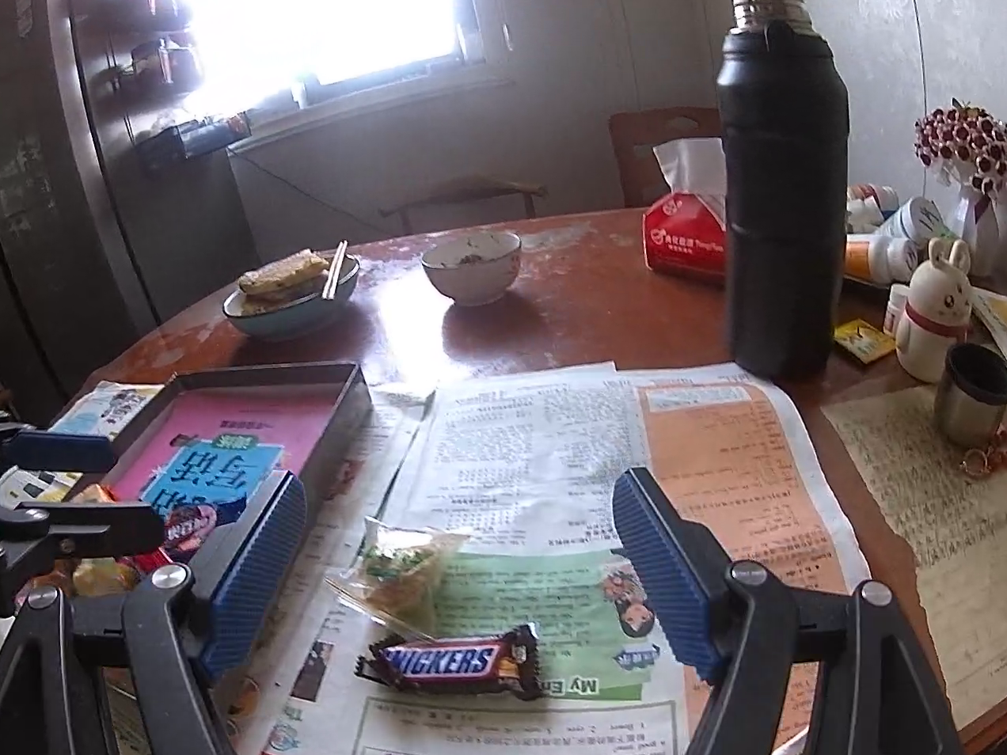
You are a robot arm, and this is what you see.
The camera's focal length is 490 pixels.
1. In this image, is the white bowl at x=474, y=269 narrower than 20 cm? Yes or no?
Yes
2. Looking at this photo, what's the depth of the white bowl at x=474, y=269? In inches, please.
19.4 in
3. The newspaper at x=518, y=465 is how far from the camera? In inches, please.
12.1 in
